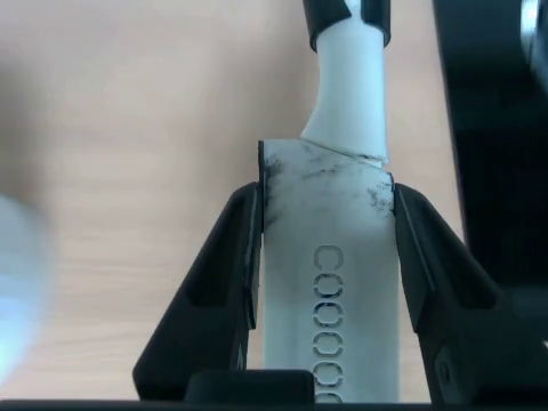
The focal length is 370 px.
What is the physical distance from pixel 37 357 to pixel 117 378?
68 millimetres

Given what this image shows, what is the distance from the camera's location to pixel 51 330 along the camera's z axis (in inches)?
12.28

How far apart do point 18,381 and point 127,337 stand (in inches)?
3.35

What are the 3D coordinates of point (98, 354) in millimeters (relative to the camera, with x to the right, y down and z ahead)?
(-136, 117, 300)

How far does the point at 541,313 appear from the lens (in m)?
0.261

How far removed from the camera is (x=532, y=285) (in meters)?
0.266

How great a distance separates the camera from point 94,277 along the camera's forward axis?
1.044 feet

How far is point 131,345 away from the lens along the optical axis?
0.299 m

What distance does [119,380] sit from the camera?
293 millimetres

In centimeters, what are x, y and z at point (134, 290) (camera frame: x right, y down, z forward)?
(-11.4, 7.0, 31.3)

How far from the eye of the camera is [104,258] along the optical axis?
0.321 meters

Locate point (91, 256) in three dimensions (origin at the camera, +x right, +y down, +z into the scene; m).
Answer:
(-0.151, 0.043, 0.322)

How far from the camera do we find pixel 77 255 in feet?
1.062

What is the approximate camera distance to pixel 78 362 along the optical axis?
0.985 ft
